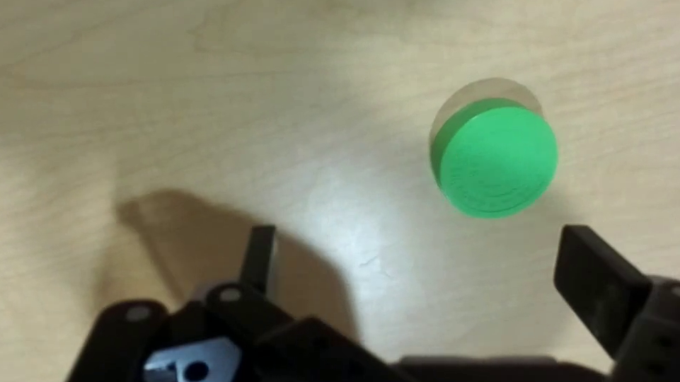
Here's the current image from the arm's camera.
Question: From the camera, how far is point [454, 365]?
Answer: 9.5 centimetres

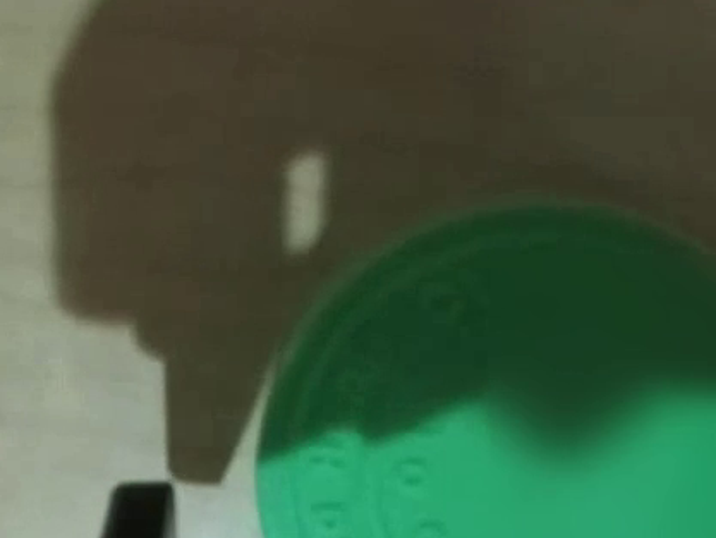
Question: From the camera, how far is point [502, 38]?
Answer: 16.6 centimetres

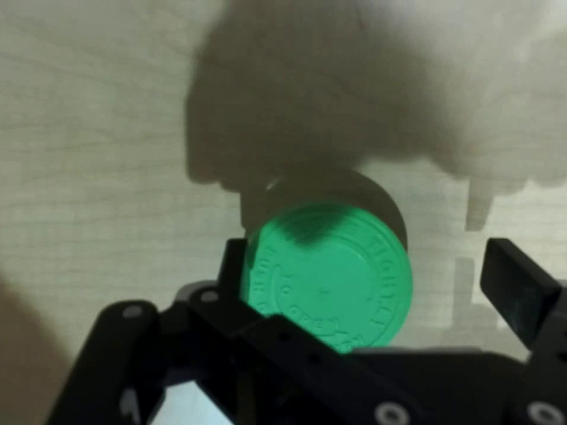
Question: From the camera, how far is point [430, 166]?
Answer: 18.0 centimetres

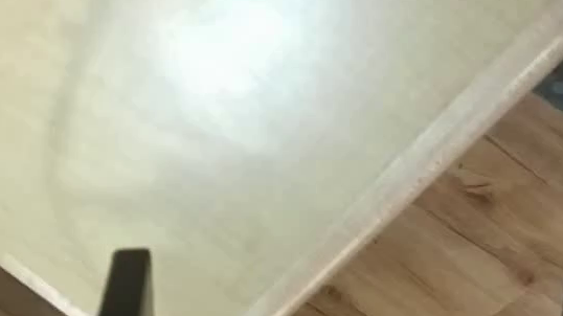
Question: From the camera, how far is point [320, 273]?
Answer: 41.4 centimetres

